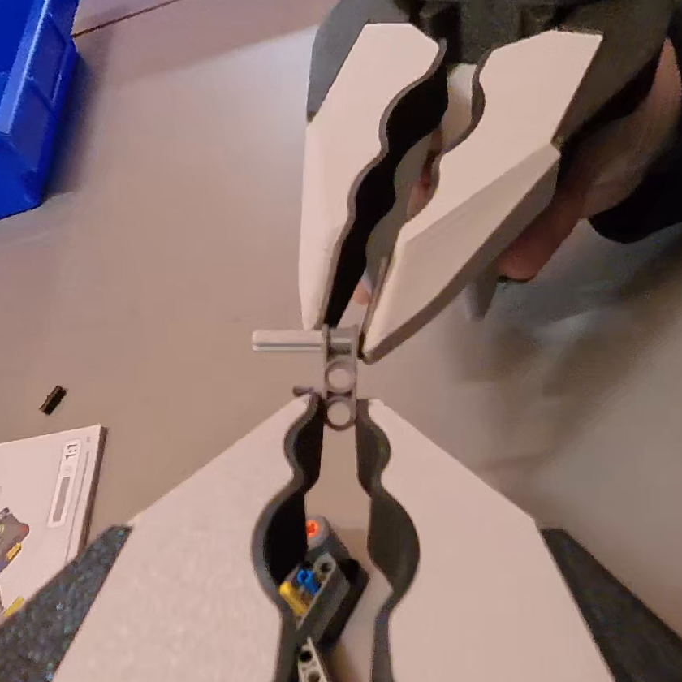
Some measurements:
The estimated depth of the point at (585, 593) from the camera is 3.2 in.
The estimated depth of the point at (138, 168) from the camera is 17.7 in.
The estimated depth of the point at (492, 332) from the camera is 11.5 in.
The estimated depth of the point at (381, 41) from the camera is 7.8 in.
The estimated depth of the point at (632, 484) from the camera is 9.1 in.
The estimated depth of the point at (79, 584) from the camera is 3.2 in.
